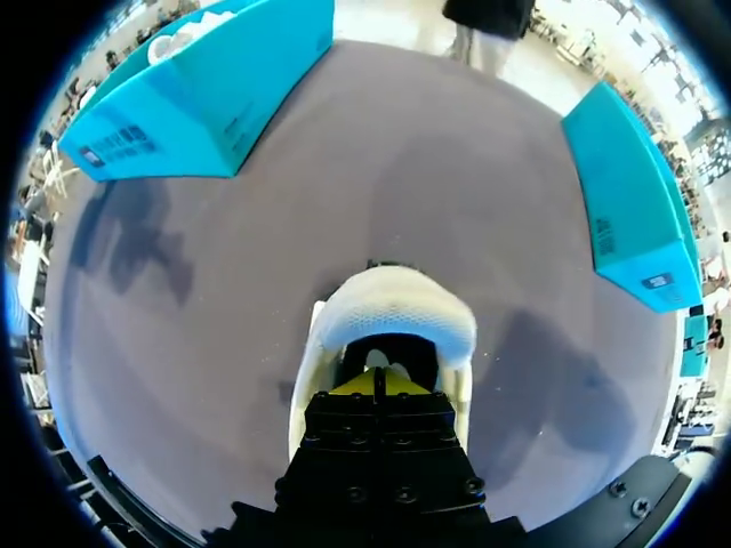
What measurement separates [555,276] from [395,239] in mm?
173

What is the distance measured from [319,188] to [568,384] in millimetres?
316

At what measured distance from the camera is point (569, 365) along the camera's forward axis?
0.615ft

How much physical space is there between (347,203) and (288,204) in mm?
49

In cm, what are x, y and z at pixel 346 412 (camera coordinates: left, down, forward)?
(1.2, 4.6, 7.4)

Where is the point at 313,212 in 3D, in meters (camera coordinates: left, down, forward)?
(0.054, -0.054, 0.181)

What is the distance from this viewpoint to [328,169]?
0.625 feet

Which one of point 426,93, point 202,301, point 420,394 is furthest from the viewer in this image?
point 426,93

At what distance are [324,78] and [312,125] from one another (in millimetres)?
101

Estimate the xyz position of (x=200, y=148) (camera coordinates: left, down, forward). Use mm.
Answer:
(149, -109, 133)

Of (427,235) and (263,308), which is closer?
(263,308)

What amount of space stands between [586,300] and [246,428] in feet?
1.20

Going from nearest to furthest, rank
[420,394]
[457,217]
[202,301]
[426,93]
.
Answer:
[420,394] → [202,301] → [457,217] → [426,93]

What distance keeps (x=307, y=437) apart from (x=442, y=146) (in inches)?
10.02

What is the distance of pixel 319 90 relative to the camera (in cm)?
21.2

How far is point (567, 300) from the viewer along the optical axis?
0.20 metres

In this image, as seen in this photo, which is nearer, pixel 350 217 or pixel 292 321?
pixel 292 321

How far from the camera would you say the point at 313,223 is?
0.18 meters

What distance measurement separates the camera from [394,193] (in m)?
0.19

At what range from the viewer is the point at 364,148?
199 mm

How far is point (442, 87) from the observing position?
239mm

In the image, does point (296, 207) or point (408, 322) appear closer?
point (408, 322)

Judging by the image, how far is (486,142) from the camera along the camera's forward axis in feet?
0.74
